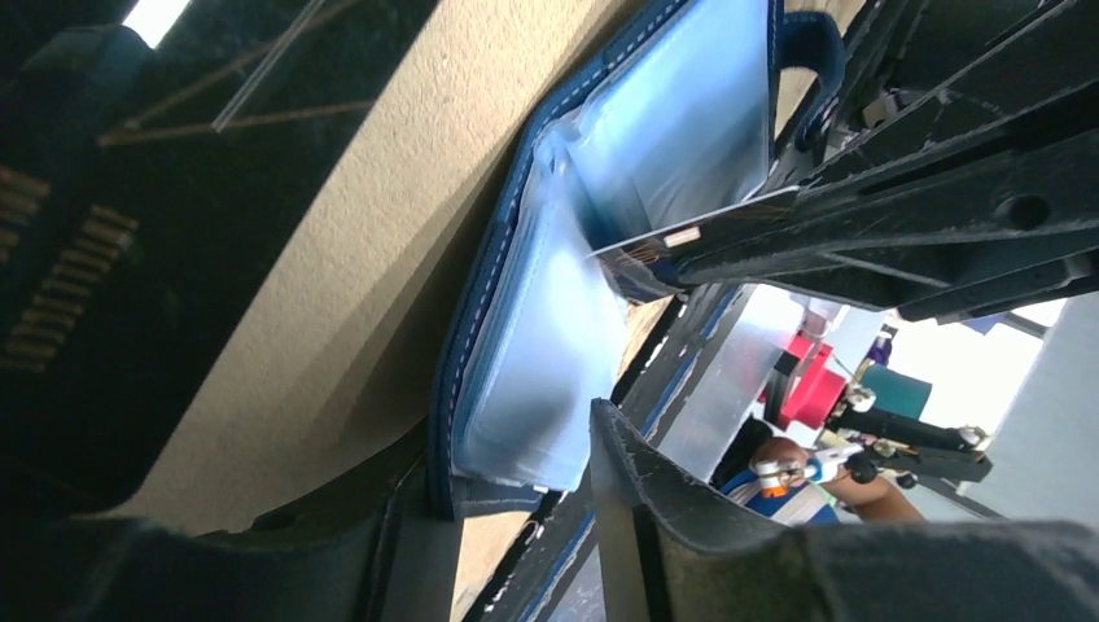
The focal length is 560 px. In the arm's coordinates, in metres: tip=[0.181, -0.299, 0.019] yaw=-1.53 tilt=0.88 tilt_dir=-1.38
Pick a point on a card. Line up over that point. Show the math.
Card: pixel (655, 246)
Going straight down, the gripper lands at: (528, 407)
Gap right in the image: about 0.045 m
Gap up in the image: about 0.030 m
Image right, in the arm's axes = (cos(yaw), sin(yaw)) = (cos(-1.53), sin(-1.53)) = (0.041, -0.999)
Image up, in the arm's axes = (-sin(yaw), cos(yaw)) = (0.999, 0.041)
Move = gap right * image right + gap up * image up = 0.045 * (0.041, -0.999) + 0.030 * (0.999, 0.041) = (0.032, -0.044) m
Target = tip + move = (0.181, -0.299) + (0.032, -0.044) = (0.213, -0.343) m
Distance to move = sqrt(0.032^2 + (-0.044)^2) = 0.054 m
Already lined up (within 0.02 m)? 0.054 >= 0.02, so no
